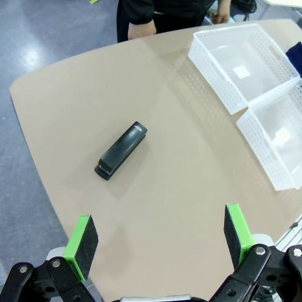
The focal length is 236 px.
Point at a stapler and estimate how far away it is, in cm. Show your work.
Location: (121, 150)
Opposite edges: (99, 174), (141, 124)
Span in the image = √((141 - 99)² + (174 - 124)²) = 65 px
Physical span ≈ 11.9 cm
Depth = focal length · physical span / span in the image = 236 · 11.9 / 65 = 43.2 cm
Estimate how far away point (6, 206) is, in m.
1.180
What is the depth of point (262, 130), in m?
0.446
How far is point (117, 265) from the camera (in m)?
0.378
